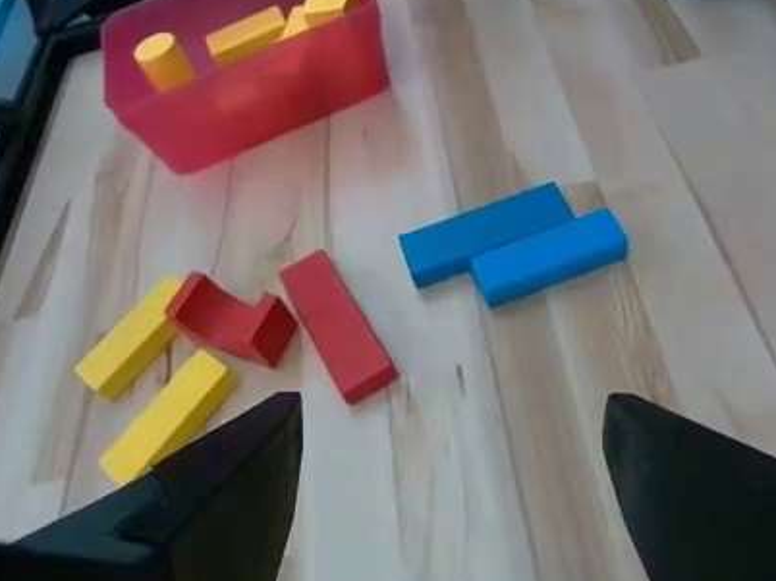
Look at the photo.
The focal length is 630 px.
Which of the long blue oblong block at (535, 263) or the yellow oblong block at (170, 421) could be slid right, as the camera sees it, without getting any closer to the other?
The long blue oblong block.
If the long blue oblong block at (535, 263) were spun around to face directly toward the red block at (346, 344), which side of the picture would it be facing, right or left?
Left.
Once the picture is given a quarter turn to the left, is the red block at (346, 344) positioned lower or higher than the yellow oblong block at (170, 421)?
Higher.
